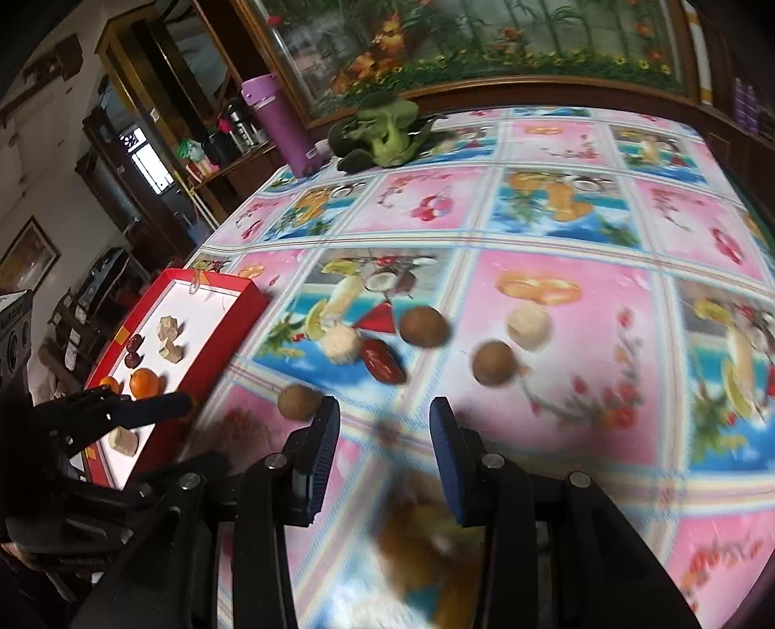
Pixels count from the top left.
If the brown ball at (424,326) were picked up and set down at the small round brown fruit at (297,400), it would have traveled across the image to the left.
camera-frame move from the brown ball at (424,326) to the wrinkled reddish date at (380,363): 2 cm left, 2 cm down and 0 cm forward
